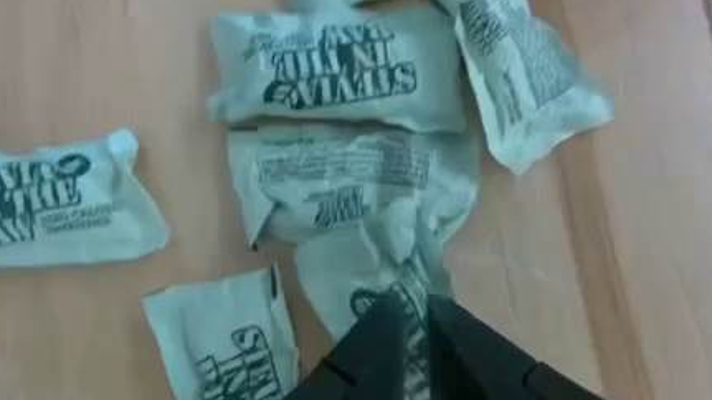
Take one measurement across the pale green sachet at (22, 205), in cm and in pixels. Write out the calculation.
Real span ≈ 2.3 cm
Edge pixels: (21, 156), (25, 265)
Span in pixels = √((25 − 21)² + (265 − 156)²) = 109 px
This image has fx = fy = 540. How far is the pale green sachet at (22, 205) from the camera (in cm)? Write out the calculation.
Depth = focal length × real span ÷ span in pixels = 540 × 2.3 ÷ 109 = 11.4 cm
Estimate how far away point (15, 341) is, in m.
0.119
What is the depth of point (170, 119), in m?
0.121
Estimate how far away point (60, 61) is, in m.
0.122
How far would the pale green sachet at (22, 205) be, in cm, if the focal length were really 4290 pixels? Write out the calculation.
Depth = focal length × real span ÷ span in pixels = 4290 × 2.3 ÷ 109 = 90.5 cm
